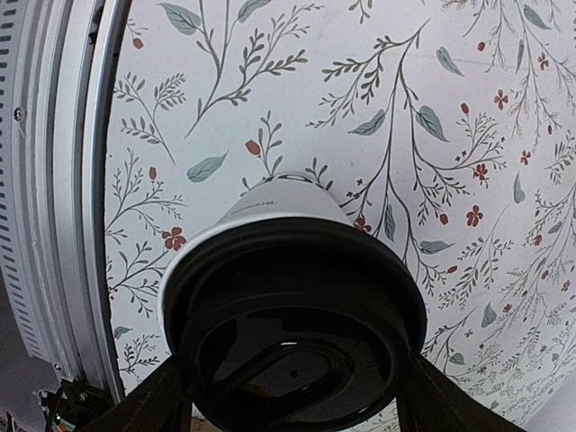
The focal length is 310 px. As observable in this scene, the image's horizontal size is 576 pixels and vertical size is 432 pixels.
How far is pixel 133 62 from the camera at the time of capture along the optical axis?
0.536 feet

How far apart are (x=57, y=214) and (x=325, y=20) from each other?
241 mm

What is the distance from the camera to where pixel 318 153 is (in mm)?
191

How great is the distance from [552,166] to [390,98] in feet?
0.56

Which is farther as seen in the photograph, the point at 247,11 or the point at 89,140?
the point at 89,140

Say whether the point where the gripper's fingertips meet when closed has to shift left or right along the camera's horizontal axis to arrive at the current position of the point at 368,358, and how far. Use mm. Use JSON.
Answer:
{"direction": "right", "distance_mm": 22}

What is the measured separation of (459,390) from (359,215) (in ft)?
0.50

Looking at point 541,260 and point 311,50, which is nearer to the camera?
point 311,50

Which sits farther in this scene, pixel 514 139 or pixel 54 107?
pixel 514 139

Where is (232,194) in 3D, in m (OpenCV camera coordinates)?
(-0.037, -0.012, 0.198)

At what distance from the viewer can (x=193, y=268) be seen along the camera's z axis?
85mm

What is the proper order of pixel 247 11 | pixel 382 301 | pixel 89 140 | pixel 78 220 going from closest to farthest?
1. pixel 382 301
2. pixel 247 11
3. pixel 89 140
4. pixel 78 220

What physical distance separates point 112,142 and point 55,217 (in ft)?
0.28

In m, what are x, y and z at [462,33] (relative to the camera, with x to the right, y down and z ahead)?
(0.119, -0.124, 0.163)

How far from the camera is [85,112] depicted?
0.563ft

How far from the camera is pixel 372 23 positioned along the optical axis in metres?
0.16

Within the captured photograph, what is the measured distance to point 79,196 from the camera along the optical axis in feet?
0.63

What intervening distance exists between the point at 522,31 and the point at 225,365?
0.28 meters

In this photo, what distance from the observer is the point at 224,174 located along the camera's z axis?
0.19 metres

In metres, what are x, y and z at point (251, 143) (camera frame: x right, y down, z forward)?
(-0.024, -0.044, 0.187)

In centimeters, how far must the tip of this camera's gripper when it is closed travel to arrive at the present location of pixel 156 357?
21.9

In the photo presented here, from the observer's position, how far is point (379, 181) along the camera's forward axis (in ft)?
0.65

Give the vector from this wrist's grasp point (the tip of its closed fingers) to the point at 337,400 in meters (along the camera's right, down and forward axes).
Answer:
(0.015, 0.011, -0.003)

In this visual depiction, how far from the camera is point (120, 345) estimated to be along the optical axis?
0.24 metres

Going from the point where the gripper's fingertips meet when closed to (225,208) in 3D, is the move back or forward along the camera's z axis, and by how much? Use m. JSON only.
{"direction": "forward", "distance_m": 0.108}

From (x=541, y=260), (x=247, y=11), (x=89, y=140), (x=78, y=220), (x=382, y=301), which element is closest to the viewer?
(x=382, y=301)

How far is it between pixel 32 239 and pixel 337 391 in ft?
0.88
